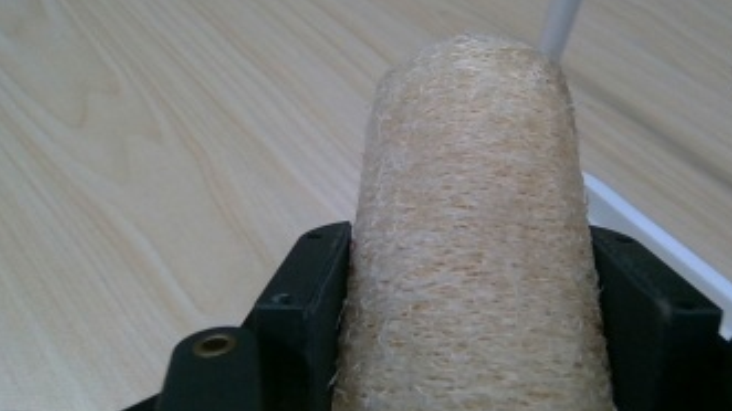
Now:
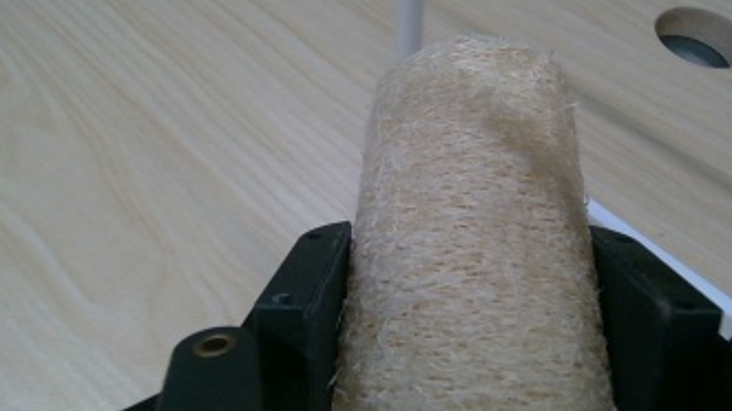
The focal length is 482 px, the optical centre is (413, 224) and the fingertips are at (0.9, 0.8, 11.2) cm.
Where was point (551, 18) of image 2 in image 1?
[631, 58]
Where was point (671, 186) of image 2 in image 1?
out of view
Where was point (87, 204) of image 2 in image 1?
[194, 216]
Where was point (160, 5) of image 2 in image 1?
[256, 24]
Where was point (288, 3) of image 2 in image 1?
[377, 28]
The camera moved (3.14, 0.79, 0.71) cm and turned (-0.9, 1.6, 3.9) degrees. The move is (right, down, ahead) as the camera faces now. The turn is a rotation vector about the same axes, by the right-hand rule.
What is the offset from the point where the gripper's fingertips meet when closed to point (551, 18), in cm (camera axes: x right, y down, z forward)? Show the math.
In image 1: (631, 58)
Lens distortion: small
Without the rotation = (631, 58) rotated by (0.9, -1.6, -3.9) degrees = (604, 38)
Parallax in x = 604 - 551 = 53 px
Pixels from centre = 604 - 413 = 191 px
Depth = (focal length * move right - pixels from centre * move ahead) / parallax = (482 * 3.14 - 191 * 0.71) / 53 = (1513.48 - 135.61) / 53 = 1377.87 / 53 = 26.0 cm
Right of the camera = (x - centre x) * depth / focal length = (551 - 413) * 26.0 / 482 = 7.4 cm
Down from the camera = (y - centre y) * depth / focal length = (18 - 224) * 26.0 / 482 = -11.1 cm
Offset = (right, down, depth) - fingertips = (7.4, -11.1, 26.0) - (0.9, 0.8, 11.2) = (6.5, -11.9, 14.8) cm
Between the fingers? no
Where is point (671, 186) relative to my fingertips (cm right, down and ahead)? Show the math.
In image 1: out of view, so can't triangulate
Depth: about 19.8 cm
Right of the camera = (x - centre x) * depth / focal length = (671 - 413) * 19.8 / 482 = 10.6 cm
Down from the camera = (y - centre y) * depth / focal length = (186 - 224) * 19.8 / 482 = -1.6 cm
Offset = (right, down, depth) - fingertips = (10.6, -1.6, 19.8) - (0.9, 0.8, 11.2) = (9.7, -2.4, 8.6) cm
Between the fingers? no
